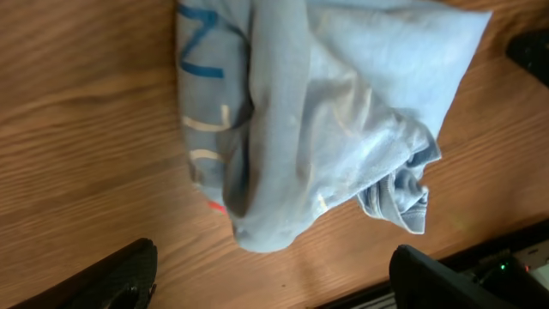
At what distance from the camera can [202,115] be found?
6.04 inches

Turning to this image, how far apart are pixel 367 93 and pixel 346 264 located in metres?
0.271

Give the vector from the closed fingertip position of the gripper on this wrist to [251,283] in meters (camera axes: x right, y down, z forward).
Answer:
(-0.028, 0.121, 0.240)

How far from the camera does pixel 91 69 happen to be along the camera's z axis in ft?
0.595

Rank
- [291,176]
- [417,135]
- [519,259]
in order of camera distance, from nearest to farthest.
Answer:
[291,176]
[417,135]
[519,259]

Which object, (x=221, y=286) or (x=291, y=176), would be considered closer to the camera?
(x=291, y=176)

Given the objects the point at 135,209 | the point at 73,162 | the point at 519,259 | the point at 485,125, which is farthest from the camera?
the point at 519,259

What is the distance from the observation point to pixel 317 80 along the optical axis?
14.9 centimetres

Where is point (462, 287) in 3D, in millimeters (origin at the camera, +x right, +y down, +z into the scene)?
(43, 31, 63)

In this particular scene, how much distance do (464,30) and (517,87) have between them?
149 millimetres

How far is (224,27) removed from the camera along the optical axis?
5.50 inches

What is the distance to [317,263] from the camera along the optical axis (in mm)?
344

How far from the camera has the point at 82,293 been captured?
6.1 cm

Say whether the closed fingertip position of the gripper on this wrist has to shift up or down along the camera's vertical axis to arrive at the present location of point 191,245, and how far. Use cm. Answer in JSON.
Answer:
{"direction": "down", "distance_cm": 5.8}

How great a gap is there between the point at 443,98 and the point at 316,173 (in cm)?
12.1

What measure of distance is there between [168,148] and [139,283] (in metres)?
0.150

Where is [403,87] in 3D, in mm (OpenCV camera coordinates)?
(87, -46, 189)

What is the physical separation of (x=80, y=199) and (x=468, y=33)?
0.311 metres

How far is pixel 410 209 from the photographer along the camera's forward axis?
8.61 inches

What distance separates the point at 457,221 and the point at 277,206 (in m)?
0.329

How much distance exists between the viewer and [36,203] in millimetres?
222

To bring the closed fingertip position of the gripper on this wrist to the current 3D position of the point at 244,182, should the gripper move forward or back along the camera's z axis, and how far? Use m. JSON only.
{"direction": "forward", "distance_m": 0.052}

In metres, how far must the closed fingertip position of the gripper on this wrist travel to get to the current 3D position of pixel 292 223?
0.056

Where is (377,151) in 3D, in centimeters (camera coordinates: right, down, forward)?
(5.8, -0.2, 15.9)

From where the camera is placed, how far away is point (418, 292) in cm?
7.9

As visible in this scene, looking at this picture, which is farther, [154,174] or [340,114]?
[154,174]

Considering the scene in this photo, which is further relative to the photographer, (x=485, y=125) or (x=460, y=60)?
(x=485, y=125)
